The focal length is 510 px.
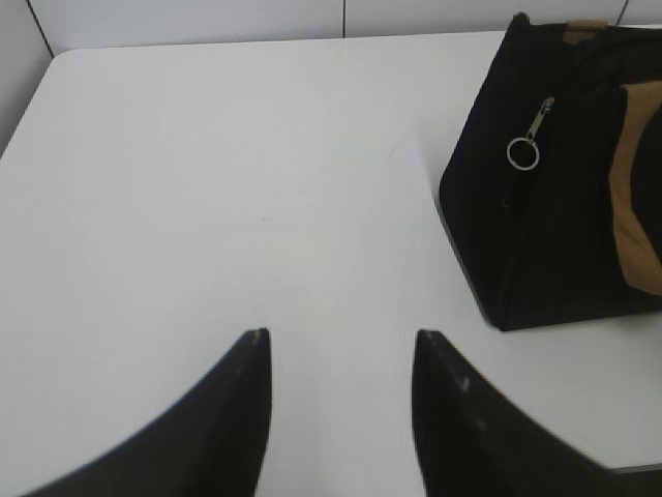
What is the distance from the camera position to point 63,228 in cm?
46.1

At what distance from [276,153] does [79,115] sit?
239 mm

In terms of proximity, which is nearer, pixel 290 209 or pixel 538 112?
pixel 538 112

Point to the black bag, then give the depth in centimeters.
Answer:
(564, 207), 33.2 centimeters

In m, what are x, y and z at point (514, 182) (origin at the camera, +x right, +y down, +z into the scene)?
(0.127, -0.036, 0.360)

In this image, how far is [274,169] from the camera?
0.521 m

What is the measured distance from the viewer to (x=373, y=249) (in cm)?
44.7

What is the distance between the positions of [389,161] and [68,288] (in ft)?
1.053

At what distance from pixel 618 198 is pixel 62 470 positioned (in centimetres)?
38.6

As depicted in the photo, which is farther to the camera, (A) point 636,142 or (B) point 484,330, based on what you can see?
(B) point 484,330

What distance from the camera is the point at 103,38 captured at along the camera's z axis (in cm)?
69.1

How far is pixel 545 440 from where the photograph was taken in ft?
0.243

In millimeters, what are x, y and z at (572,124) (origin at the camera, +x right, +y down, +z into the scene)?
(142, -65, 305)

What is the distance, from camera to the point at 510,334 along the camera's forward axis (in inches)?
15.27

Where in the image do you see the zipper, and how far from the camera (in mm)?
(530, 138), 342 mm

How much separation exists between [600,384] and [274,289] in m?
0.250

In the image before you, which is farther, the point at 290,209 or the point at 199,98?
the point at 199,98

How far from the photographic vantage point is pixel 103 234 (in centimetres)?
45.5

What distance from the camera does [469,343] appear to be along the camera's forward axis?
1.255ft
